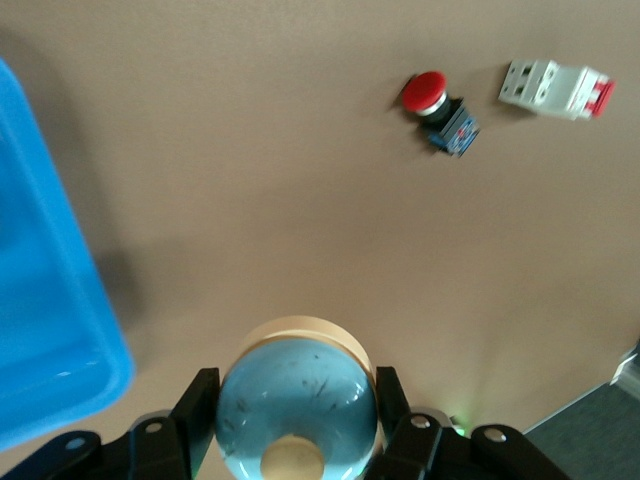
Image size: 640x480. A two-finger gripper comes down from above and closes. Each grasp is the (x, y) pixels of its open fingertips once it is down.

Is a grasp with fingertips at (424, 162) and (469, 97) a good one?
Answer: Yes

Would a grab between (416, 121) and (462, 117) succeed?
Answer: No

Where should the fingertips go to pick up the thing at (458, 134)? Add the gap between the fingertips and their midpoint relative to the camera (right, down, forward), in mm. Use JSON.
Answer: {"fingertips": [[416, 140], [456, 86]], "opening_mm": 59, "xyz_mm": [104, -117, 352]}

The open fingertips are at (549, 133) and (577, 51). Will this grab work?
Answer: Yes

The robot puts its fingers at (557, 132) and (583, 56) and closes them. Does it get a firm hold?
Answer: Yes

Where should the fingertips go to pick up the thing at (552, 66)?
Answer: [[544, 124], [571, 57]]

